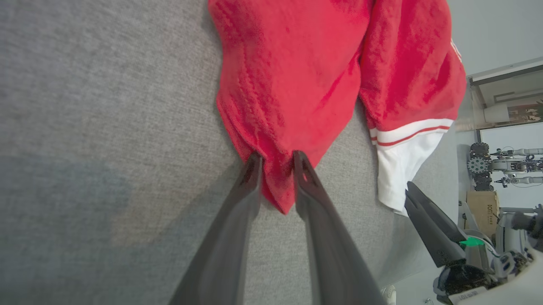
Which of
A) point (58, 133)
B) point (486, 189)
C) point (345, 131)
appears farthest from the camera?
point (486, 189)

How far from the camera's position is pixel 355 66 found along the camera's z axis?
147 millimetres

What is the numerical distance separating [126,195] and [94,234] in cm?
1.8

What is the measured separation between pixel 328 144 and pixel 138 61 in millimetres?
107

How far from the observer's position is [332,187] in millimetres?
154

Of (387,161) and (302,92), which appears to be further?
(387,161)

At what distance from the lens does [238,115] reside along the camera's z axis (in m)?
0.099

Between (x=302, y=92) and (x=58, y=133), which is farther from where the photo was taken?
(x=302, y=92)

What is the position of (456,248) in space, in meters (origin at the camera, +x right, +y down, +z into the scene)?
(0.170, 0.094, 0.182)

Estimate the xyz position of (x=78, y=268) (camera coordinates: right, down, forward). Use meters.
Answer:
(-0.071, 0.045, 0.073)

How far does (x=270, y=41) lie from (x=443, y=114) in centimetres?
19.8

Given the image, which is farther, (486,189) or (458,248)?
(486,189)

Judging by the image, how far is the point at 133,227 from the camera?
83 millimetres

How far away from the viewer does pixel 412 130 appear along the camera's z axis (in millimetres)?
182

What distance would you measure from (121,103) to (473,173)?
3.467 meters

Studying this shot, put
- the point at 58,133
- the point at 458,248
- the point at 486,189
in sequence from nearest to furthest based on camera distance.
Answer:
the point at 58,133, the point at 458,248, the point at 486,189

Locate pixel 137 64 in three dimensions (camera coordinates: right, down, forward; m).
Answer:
(-0.053, -0.033, 0.081)

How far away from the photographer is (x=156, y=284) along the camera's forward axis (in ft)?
0.291

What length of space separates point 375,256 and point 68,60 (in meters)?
0.264

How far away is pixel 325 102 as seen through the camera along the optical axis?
12.4 centimetres

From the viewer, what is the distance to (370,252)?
0.650 ft

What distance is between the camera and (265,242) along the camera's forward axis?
0.399 ft

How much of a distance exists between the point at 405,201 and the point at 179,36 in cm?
24.0
